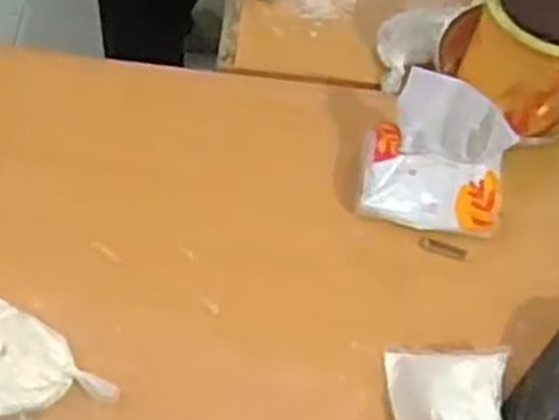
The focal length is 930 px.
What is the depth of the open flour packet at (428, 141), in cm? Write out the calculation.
Edges: (457, 78), (418, 230)
Physical size ~ 14.6 cm
Size in pixels = sqrt((457 - 418)**2 + (230 - 78)**2) = 157 px
Depth = focal length * physical size / size in pixels = 930 * 14.6 / 157 = 86.5 cm
